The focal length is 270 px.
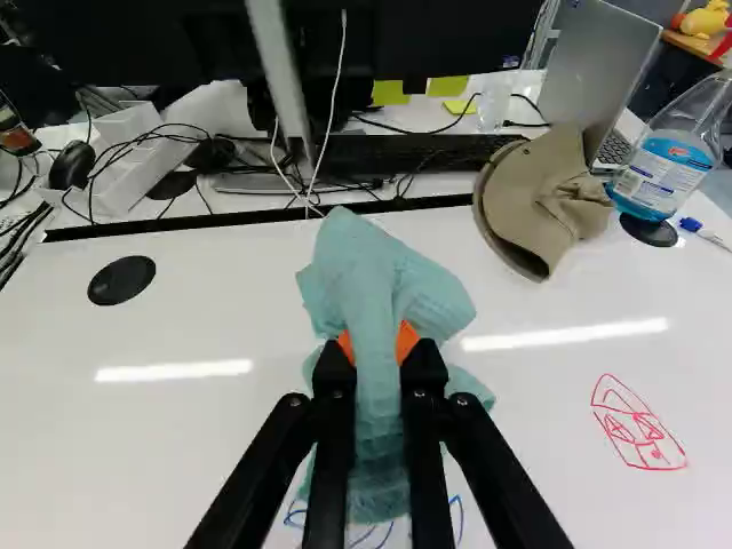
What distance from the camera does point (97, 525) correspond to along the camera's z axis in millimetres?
227

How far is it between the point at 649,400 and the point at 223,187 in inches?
26.82

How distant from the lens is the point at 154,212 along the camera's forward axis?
464 mm

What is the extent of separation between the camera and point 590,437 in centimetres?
27.1

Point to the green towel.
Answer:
(371,279)

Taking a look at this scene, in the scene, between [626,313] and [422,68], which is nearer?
[626,313]

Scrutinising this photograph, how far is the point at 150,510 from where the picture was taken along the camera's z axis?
23.6cm

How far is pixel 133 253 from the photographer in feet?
1.371

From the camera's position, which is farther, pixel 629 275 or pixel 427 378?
pixel 629 275

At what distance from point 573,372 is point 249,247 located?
467 mm

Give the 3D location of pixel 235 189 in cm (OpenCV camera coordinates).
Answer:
(-25.3, -17.1, 48.6)

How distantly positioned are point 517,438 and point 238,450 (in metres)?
0.278

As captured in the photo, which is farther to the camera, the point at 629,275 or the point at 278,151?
the point at 278,151

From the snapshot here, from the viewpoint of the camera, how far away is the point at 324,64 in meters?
0.430

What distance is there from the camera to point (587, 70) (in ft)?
1.609

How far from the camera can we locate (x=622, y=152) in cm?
53.5

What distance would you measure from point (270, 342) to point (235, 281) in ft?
0.384

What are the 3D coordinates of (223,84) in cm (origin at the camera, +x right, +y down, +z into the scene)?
(-28.0, -36.9, 49.4)
